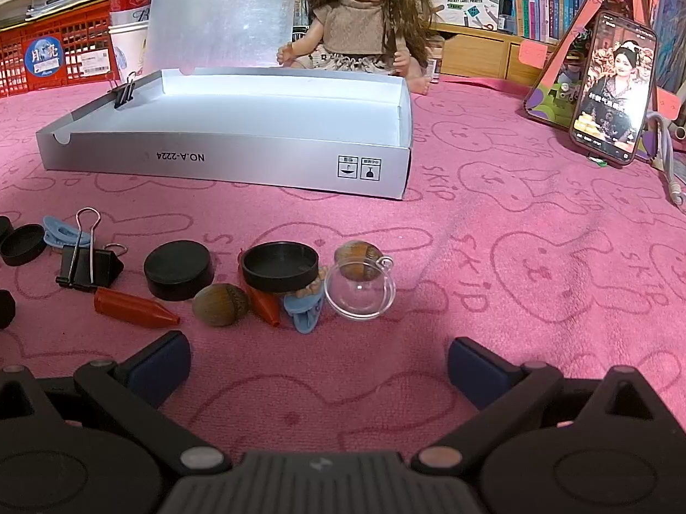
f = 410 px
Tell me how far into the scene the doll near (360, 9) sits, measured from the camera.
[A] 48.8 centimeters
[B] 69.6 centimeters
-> [A]
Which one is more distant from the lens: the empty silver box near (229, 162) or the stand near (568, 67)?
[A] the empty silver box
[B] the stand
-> [B]
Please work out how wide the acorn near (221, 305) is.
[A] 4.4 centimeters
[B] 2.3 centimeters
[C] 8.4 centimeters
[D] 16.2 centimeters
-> [B]
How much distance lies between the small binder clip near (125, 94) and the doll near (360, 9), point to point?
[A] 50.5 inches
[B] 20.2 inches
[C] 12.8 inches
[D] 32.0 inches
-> [C]
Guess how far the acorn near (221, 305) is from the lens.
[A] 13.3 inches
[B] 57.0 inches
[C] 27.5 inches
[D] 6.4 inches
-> [D]
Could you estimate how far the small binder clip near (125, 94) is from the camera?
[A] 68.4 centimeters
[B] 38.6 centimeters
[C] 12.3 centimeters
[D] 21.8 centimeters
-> [B]
